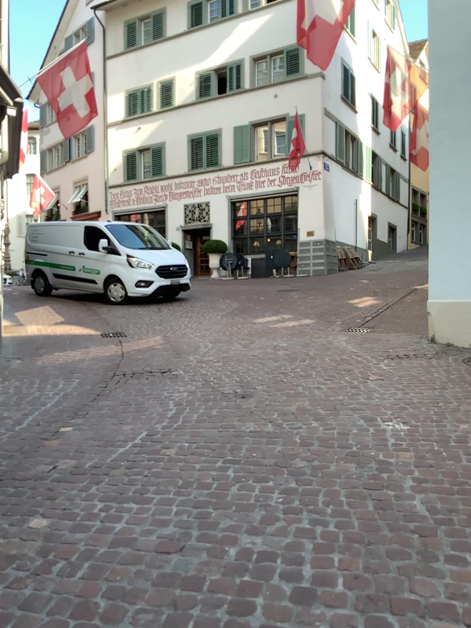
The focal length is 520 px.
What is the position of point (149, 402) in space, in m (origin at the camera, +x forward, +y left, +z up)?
(4.30, 0.72, -0.75)

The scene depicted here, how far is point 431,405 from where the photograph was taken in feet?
12.7

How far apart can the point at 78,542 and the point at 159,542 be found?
37cm

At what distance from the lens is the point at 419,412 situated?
373 centimetres

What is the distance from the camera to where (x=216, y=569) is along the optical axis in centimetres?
206

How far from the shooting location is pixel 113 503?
8.71 feet

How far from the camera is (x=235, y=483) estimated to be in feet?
9.11

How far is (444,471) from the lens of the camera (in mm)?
2799

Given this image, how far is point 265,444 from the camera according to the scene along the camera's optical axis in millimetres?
3295

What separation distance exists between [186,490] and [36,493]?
0.83 meters

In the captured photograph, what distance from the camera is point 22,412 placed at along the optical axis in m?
4.15

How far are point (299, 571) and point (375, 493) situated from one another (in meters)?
0.74

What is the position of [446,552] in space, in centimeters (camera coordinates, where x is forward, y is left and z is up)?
(208, -85, -97)

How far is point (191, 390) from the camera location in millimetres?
4594

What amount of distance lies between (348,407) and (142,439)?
1.55 metres

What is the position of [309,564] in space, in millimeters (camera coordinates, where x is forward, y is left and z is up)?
(2051, -288, -1000)
